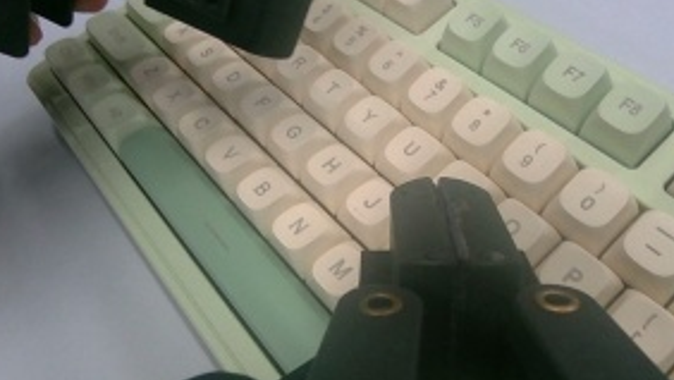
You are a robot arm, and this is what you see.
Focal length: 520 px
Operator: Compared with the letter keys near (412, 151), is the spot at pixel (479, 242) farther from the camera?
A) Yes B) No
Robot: B) No
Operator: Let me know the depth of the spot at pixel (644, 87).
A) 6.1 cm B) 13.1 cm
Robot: B) 13.1 cm
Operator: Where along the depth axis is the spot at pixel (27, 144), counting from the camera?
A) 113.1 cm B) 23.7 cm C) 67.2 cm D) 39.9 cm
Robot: B) 23.7 cm
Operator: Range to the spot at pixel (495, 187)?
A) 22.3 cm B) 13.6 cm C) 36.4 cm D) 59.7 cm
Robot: B) 13.6 cm
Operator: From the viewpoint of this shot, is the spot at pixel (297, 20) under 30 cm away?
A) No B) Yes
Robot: B) Yes
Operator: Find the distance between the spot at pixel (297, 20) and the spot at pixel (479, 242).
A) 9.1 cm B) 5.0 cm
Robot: A) 9.1 cm
